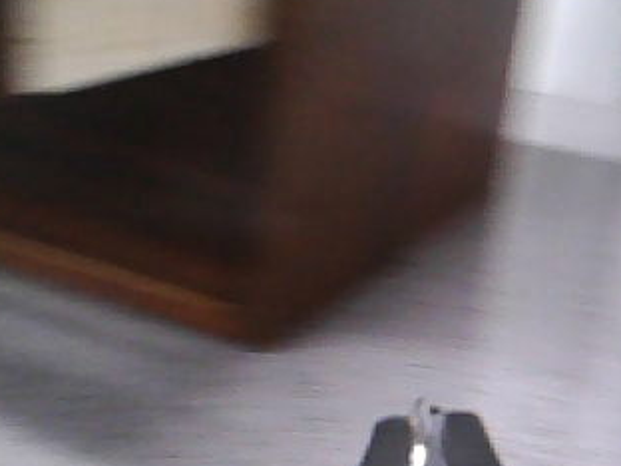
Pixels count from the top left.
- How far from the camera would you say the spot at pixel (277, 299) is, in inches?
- 15.0 in
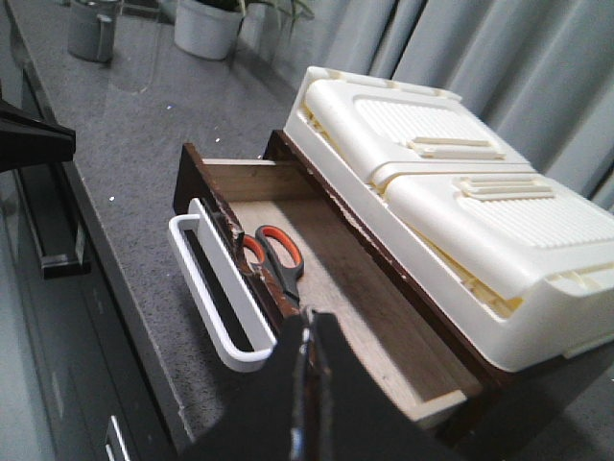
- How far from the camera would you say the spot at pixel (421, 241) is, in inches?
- 14.3 in
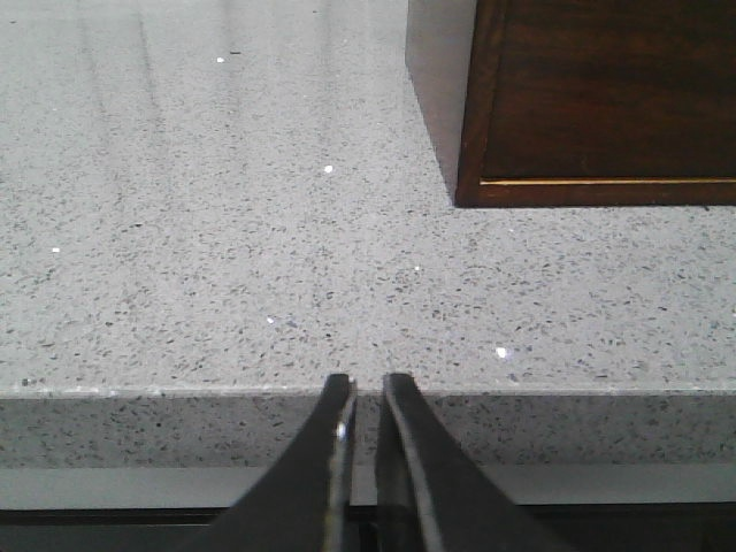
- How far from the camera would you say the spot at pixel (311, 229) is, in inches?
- 10.4 in
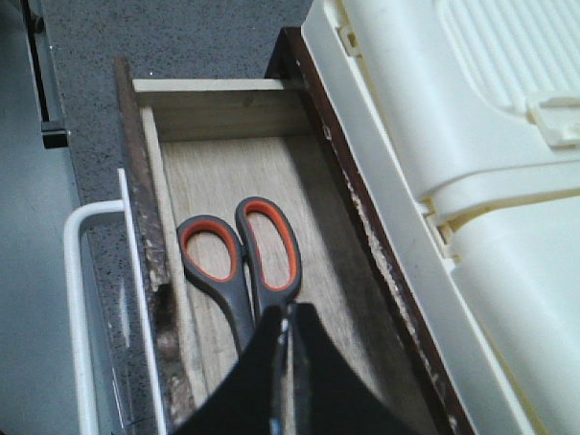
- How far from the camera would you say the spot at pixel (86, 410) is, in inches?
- 7.8 in
